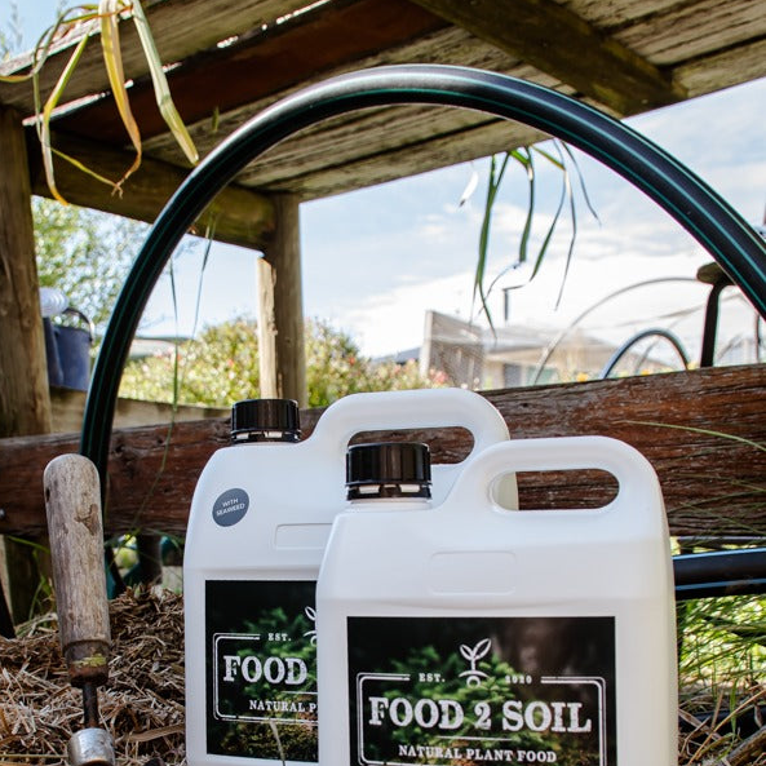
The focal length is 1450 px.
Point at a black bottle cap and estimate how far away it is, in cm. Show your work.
Location: (388, 469)
Endpoints: (346, 470), (429, 469)
Size in the image = √((429 − 346)² + (470 − 469)²) = 83 px
Physical size ≈ 4.2 cm
Depth = focal length × physical size ÷ size in the image = 1450 × 4.2 ÷ 83 = 73.4 cm
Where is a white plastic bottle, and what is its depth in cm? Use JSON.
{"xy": [503, 673], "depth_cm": 72.9}
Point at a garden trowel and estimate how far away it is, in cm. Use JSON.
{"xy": [87, 647], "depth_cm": 83.2}
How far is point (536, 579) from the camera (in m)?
0.720
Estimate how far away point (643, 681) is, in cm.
71.3
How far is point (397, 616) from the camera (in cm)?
74.1
